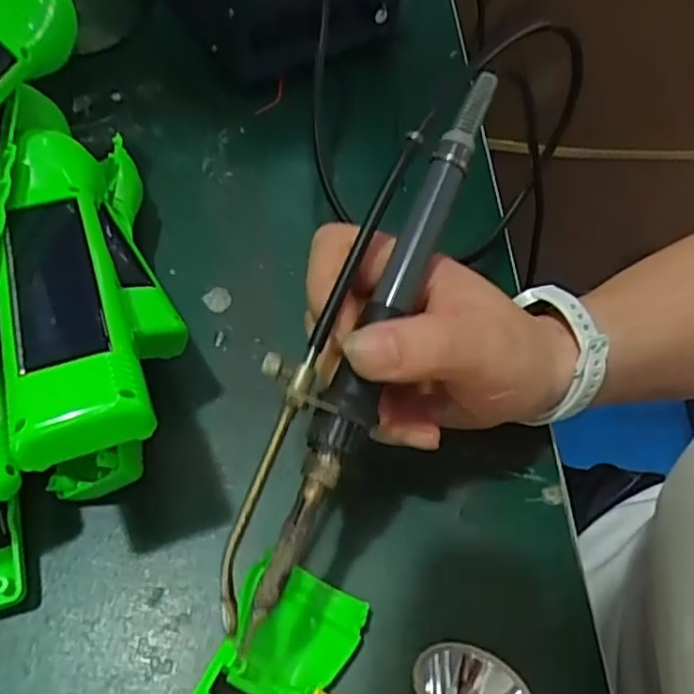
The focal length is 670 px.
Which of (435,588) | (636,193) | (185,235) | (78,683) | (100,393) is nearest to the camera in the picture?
(100,393)

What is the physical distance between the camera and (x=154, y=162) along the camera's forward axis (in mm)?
385

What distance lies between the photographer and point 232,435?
30.5 centimetres

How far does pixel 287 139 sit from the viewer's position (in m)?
0.400

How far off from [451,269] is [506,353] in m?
0.041

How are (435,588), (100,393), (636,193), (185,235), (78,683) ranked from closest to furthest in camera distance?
1. (100,393)
2. (78,683)
3. (435,588)
4. (185,235)
5. (636,193)

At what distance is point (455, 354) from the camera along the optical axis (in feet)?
0.711

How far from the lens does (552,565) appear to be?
0.952 feet

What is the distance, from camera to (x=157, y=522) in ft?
0.941

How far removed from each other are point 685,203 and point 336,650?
27.32 inches

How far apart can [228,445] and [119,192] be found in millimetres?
131

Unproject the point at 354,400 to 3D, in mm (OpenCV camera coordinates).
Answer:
(2, 18, 219)

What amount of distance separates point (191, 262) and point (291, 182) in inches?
3.05

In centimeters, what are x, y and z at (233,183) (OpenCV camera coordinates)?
(-6.4, -9.2, 37.9)

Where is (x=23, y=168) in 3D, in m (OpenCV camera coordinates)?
(-0.133, -0.074, 0.277)

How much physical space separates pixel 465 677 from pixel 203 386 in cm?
16.6

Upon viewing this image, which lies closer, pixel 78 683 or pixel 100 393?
pixel 100 393

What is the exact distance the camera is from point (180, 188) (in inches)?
14.72

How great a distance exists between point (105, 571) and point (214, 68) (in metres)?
0.298

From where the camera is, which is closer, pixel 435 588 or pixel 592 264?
pixel 435 588

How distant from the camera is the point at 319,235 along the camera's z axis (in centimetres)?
24.7

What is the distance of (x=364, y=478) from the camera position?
0.961 ft

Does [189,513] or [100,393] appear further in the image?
[189,513]
